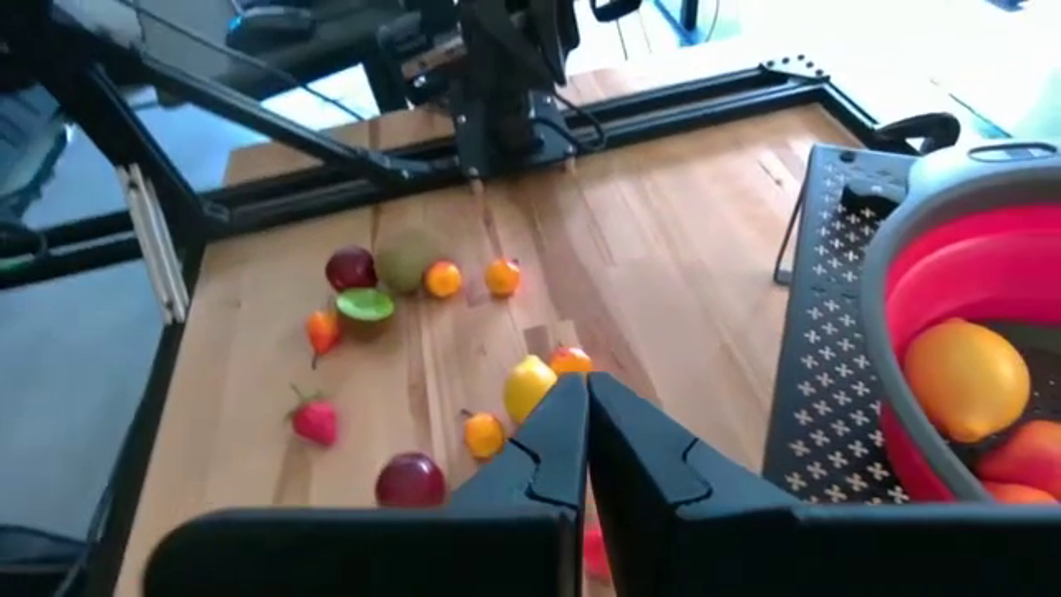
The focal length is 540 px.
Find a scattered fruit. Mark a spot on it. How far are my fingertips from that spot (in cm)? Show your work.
Where the fingertips would meet: at (593, 389), depth ≈ 10.9 cm
Scattered fruit: at (964, 365), depth ≈ 21.2 cm
Forward = object depth − fingertip depth = 21.2 − 10.9 = 10.3 cm
Right of the fingertips ≈ 15.8 cm
Down from the fingertips ≈ 0.8 cm
Distance = √(forward² + right² + down²) = √(10.3² + 15.8² + 0.8²) = 18.9 cm
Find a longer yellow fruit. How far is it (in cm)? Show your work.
Position in the image: (532, 378)
Opposite edges: (506, 409), (544, 364)
Size in pixels = √((544 − 506)² + (409 − 364)²) = 59 px
Physical size ≈ 4.4 cm
Distance from the camera = focal length × physical size ÷ size in pixels = 540 × 4.4 ÷ 59 = 40.3 cm
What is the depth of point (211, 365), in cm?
48.3
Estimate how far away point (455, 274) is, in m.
0.493
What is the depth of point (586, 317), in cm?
47.0
